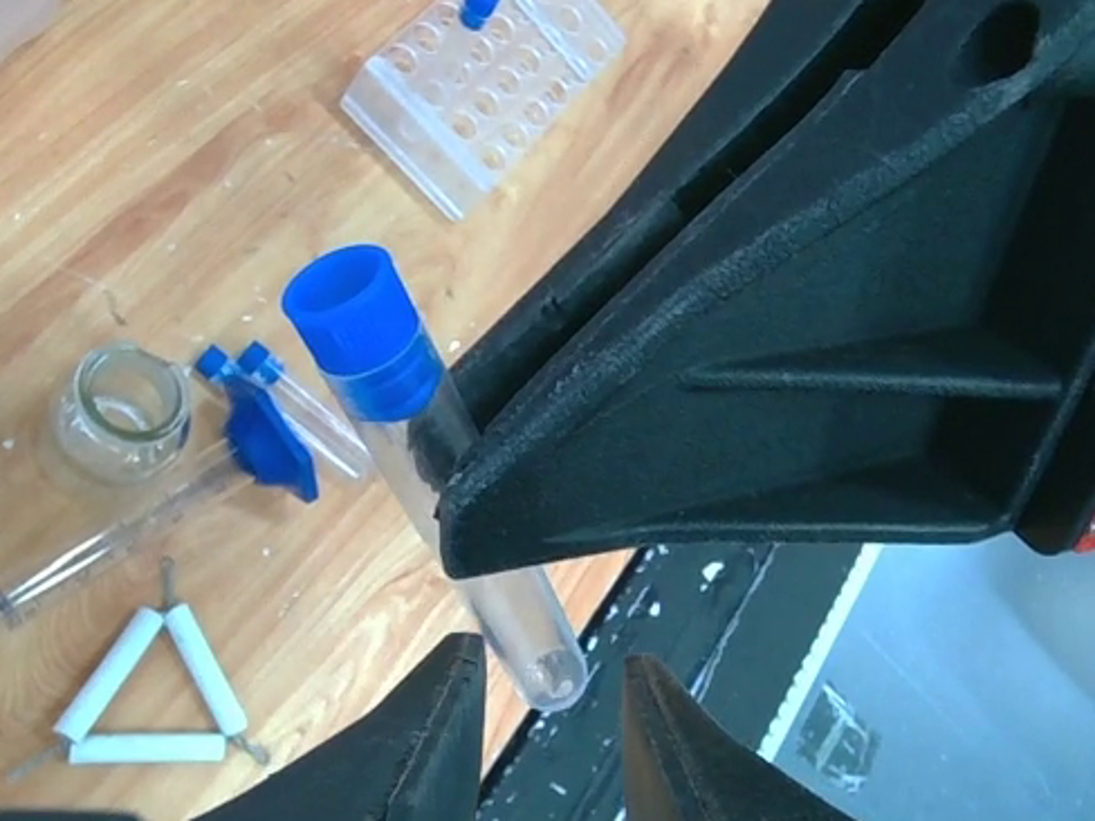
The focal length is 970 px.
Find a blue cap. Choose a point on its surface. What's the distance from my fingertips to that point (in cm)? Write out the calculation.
Where the fingertips would meet: at (546, 660), depth: about 14.9 cm
Blue cap: at (353, 315), depth: about 9.9 cm
Ahead = object depth - fingertip depth = 9.9 - 14.9 = -5.0 cm
Right of the fingertips: about -2.0 cm
Down from the fingertips: about -4.1 cm
Distance = sqrt(ahead^2 + right^2 + down^2) = sqrt((-5.0)^2 + (-2.0)^2 + (-4.1)^2) = 6.8 cm
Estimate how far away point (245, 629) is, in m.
0.393
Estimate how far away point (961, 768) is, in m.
0.604
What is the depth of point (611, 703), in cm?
47.9
